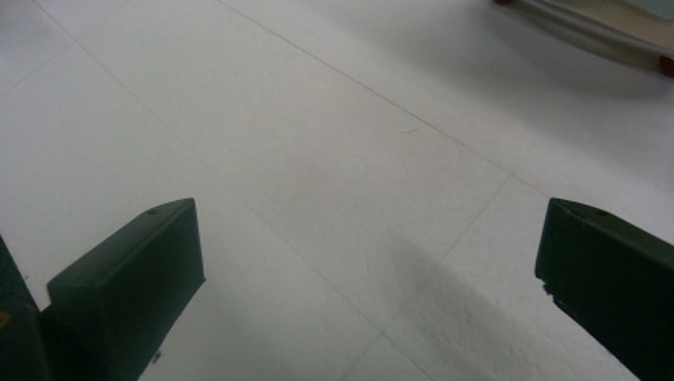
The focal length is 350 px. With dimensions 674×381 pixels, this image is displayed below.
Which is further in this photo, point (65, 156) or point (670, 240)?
point (65, 156)

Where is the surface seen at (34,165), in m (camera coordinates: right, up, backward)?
(-0.190, 0.015, -0.216)

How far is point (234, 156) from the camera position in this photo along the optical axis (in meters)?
0.192

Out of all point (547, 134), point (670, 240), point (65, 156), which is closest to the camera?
point (670, 240)

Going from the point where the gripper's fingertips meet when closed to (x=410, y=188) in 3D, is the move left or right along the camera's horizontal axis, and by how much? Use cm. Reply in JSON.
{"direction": "right", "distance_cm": 2.7}

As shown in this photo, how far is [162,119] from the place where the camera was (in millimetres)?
213

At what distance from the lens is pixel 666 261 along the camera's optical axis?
0.062 metres

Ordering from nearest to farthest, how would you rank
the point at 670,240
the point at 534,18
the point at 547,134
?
the point at 670,240
the point at 547,134
the point at 534,18

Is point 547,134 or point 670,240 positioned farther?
point 547,134

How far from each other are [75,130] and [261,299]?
6.85 inches

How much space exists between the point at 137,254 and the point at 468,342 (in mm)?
123

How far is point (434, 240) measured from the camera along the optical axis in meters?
0.154

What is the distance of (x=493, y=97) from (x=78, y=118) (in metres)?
0.256

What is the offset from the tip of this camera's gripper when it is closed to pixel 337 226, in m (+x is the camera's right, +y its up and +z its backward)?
(-0.008, -0.011, -0.052)

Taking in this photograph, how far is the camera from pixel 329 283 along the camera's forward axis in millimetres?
154

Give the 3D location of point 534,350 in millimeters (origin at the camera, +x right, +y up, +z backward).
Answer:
(75, -61, -130)

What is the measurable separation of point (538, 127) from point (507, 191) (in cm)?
3.8

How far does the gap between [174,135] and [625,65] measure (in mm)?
247

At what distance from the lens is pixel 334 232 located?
16.3cm

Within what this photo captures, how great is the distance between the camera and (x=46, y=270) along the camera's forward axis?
183 mm

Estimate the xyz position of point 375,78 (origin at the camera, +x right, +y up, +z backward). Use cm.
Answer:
(2.2, 6.3, -19.6)

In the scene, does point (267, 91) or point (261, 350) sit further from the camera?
point (267, 91)

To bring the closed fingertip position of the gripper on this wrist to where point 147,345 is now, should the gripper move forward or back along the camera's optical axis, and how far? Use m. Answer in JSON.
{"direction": "back", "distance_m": 0.044}

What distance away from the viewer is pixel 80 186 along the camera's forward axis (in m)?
0.202

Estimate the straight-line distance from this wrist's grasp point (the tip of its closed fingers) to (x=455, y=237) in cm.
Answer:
6.1

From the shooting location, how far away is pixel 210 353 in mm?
151

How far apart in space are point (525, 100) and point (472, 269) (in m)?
0.092
